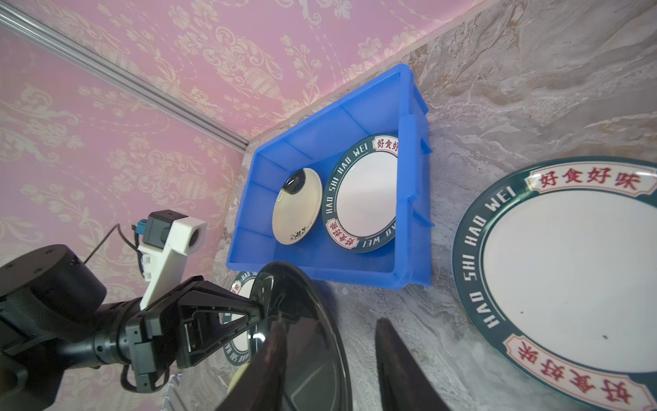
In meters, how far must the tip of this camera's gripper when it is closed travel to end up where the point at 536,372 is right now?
0.203

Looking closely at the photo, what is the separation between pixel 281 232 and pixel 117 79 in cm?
63.7

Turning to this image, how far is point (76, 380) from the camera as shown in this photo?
550mm

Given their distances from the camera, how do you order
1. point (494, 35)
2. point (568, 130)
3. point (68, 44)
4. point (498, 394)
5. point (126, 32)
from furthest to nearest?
point (68, 44)
point (126, 32)
point (494, 35)
point (568, 130)
point (498, 394)

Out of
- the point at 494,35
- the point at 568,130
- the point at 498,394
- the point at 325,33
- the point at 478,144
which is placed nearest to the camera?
the point at 498,394

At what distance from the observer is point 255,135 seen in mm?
846

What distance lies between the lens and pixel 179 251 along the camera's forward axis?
0.763 ft

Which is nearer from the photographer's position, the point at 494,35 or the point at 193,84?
the point at 494,35

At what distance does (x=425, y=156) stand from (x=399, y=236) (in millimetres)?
140

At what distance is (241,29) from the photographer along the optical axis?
18.69 inches

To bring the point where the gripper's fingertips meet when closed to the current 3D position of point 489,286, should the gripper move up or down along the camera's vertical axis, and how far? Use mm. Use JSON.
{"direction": "down", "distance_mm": 29}

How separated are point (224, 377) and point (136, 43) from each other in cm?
74.8

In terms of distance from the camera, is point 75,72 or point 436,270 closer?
point 436,270

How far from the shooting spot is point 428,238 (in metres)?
0.282

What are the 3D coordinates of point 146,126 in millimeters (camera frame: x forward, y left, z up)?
(693, 553, 206)

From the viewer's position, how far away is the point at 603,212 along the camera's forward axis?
7.61 inches

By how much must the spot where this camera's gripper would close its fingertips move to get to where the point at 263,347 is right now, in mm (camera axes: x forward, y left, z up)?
(-15, 22, 3)

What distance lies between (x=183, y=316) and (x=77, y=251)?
0.591 metres

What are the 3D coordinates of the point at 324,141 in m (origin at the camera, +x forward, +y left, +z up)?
(0.430, 0.011, 0.101)

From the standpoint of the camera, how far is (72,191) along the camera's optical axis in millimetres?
573

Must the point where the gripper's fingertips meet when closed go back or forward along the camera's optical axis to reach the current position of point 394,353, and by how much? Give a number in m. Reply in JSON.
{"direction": "back", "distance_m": 0.021}

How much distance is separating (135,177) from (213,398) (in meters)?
0.578

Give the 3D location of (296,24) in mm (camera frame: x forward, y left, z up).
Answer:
(447, 66, 318)

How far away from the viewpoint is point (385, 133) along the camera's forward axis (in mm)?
363

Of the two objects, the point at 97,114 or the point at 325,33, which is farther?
the point at 97,114

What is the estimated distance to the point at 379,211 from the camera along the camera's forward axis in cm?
33.5

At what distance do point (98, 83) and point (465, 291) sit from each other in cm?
94.0
